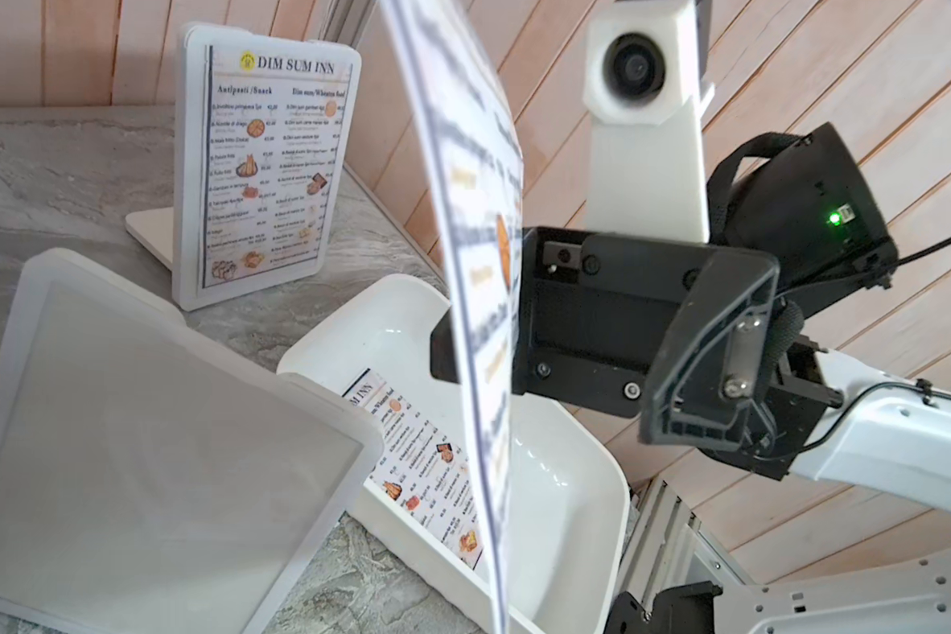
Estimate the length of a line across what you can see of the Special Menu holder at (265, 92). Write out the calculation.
Physical span ≈ 21.5 cm
Edges: (210, 303), (269, 37)
Span in the image = sqrt((269 - 210)^2 + (303 - 37)^2) = 272 px
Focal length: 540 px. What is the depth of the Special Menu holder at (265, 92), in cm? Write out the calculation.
Depth = focal length * physical span / span in the image = 540 * 21.5 / 272 = 42.7 cm
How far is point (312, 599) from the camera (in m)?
0.41
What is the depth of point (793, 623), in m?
0.41
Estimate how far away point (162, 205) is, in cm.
52.7
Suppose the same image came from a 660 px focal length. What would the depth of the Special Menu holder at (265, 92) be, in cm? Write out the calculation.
Depth = focal length * physical span / span in the image = 660 * 21.5 / 272 = 52.2 cm
